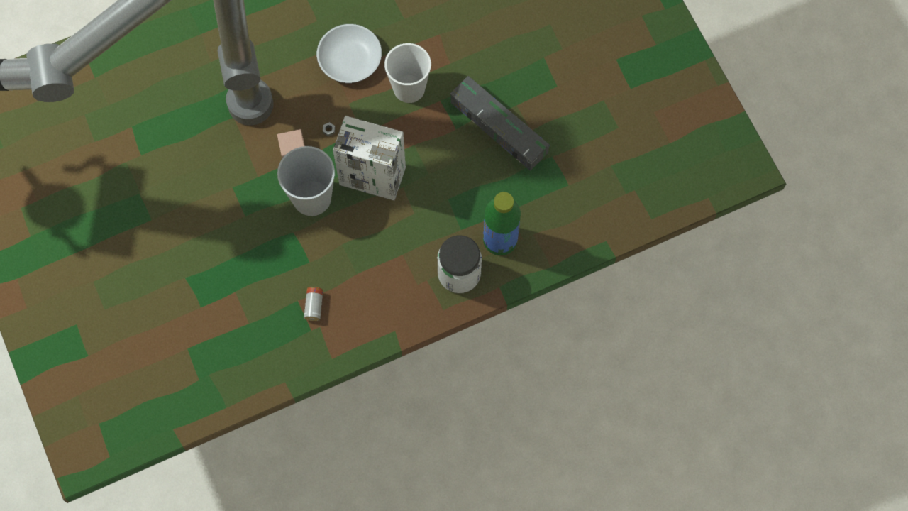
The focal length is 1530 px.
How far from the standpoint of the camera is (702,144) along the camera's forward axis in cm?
258.8

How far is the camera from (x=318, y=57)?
8.574 ft

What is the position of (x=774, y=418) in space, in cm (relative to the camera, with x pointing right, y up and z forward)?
(67.9, -34.4, 324.4)

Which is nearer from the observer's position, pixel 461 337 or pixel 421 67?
pixel 421 67

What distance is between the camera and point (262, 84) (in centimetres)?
258.4

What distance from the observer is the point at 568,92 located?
2.62 meters

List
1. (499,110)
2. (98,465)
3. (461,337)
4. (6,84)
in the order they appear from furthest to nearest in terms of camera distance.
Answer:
(461,337), (499,110), (98,465), (6,84)

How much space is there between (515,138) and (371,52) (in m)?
0.30

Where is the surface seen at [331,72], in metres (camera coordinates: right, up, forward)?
(-0.209, 0.312, 2.616)

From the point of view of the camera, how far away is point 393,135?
2.43 m

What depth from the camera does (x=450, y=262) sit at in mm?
2415

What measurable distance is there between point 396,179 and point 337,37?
1.000ft

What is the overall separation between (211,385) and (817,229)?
5.027 feet

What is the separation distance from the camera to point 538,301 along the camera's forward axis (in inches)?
130.92

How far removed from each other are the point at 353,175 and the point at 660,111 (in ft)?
1.77

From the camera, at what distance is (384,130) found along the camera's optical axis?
2.43 m

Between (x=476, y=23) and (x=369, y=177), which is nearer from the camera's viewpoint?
(x=369, y=177)
